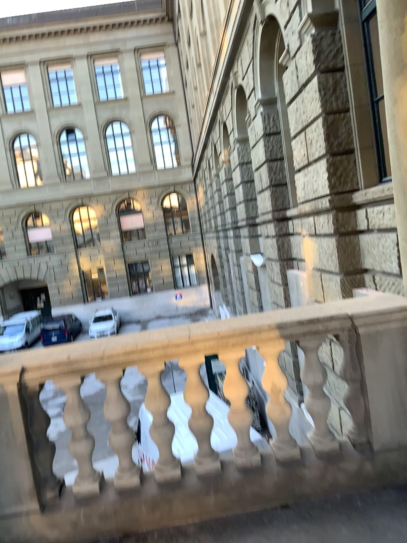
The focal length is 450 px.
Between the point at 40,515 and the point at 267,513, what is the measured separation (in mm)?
1203

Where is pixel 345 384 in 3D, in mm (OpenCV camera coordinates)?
(818, 677, 2584)

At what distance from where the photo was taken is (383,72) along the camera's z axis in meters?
2.50

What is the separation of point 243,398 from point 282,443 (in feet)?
1.13

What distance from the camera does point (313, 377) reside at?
256 cm

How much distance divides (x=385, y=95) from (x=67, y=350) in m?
2.25

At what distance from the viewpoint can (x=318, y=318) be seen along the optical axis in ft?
7.97

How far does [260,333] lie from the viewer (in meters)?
2.42

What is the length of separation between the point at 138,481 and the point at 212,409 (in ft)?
1.88

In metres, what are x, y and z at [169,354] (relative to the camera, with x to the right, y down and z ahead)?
(-0.18, 0.47, 2.40)

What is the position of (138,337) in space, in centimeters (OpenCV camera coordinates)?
(-35, 38, 241)

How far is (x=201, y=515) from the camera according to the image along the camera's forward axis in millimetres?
2418

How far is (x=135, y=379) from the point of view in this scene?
2459mm

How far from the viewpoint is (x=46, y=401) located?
245 centimetres

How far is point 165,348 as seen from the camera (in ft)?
7.84

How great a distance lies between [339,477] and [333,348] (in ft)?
2.30

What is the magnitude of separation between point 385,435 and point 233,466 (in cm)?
86

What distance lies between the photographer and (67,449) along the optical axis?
2.55m
